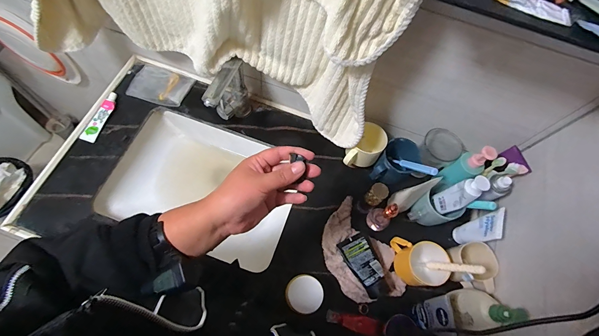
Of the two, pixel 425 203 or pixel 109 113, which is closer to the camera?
pixel 425 203

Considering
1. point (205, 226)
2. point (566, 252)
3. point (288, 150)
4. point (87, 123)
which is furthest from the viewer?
point (87, 123)

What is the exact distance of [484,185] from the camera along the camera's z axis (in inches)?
21.37

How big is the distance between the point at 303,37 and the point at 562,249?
0.57 m

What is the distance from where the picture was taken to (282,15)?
0.51 metres

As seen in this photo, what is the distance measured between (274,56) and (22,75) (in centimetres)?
125.5

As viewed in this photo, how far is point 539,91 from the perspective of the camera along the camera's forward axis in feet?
1.75

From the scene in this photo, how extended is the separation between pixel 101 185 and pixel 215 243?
0.48 metres

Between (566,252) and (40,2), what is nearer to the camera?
(566,252)

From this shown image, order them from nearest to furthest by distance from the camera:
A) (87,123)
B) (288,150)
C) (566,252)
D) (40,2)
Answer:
1. (288,150)
2. (566,252)
3. (40,2)
4. (87,123)

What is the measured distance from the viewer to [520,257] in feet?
1.83

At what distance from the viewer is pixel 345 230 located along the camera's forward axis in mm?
672

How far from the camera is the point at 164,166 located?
840 mm

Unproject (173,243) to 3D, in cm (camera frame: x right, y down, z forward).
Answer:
(-14.8, 8.9, 34.8)

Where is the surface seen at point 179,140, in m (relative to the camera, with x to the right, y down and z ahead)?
(-0.342, -0.077, 0.845)

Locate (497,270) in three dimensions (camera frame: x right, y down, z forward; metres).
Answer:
(0.392, 0.203, 0.587)

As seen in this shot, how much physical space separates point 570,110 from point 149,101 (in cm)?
89.6

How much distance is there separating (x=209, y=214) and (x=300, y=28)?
0.36 m

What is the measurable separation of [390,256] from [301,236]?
0.20 metres

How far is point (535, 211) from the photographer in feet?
1.86

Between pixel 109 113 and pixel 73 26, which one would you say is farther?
pixel 109 113

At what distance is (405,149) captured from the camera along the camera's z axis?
687 millimetres

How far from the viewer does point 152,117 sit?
78.4 cm
